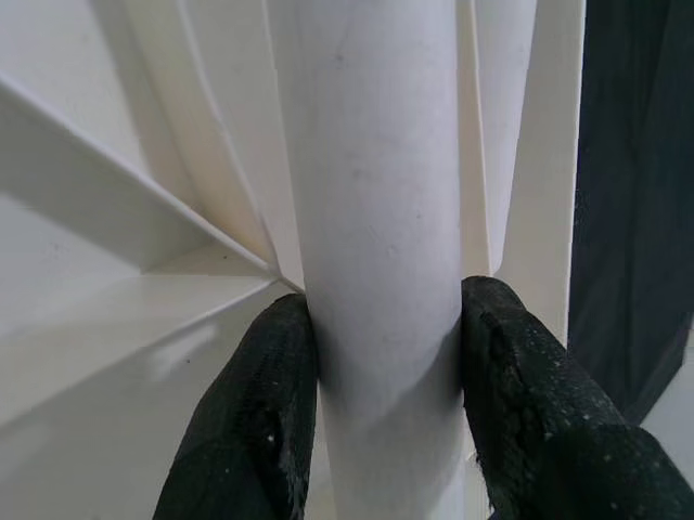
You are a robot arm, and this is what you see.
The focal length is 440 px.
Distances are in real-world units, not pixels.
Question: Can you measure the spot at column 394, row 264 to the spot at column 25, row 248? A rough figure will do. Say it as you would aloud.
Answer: nine centimetres

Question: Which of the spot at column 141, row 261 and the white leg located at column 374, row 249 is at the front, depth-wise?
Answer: the white leg located at column 374, row 249

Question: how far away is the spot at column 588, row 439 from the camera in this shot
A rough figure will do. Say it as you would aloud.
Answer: six centimetres

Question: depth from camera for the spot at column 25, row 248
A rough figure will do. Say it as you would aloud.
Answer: ten centimetres

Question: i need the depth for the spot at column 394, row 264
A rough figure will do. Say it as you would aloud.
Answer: eight centimetres

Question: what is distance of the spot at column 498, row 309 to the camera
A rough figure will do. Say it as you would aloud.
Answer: eight centimetres

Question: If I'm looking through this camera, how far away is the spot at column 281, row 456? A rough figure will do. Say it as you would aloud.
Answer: six centimetres

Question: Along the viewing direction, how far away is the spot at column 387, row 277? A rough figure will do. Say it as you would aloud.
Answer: eight centimetres

